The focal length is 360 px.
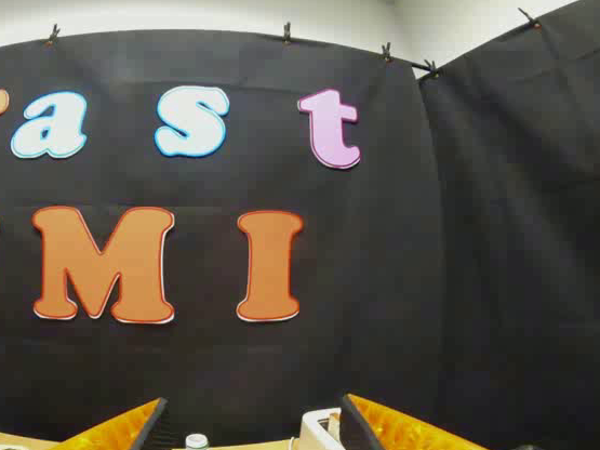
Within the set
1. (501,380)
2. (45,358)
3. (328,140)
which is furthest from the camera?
(328,140)

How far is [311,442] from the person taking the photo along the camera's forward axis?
0.52 metres

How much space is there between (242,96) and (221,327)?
718mm

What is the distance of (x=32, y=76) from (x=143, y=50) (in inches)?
14.21

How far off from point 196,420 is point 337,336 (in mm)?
459

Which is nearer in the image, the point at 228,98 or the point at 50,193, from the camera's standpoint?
the point at 50,193

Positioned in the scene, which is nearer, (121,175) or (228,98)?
(121,175)

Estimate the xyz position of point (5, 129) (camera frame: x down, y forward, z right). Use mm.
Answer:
(-335, 677, -806)

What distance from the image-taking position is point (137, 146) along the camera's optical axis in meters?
0.79

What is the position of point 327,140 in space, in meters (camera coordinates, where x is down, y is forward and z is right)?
(-0.287, 1.005, 0.086)

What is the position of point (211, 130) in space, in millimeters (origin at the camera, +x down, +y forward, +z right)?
(-288, 866, -227)

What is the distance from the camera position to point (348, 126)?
3.469ft

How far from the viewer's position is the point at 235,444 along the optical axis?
75.0 centimetres

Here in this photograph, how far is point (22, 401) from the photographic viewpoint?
1.889ft

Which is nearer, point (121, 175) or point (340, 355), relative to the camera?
point (121, 175)

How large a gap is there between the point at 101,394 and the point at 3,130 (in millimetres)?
875

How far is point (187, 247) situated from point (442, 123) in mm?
985

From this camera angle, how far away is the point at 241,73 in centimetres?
94.5

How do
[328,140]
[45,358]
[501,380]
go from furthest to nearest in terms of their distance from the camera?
[328,140]
[501,380]
[45,358]

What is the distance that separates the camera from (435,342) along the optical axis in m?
0.99

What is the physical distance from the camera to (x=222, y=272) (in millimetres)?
821

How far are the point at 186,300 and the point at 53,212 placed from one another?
418mm

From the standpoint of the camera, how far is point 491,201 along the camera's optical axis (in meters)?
0.92
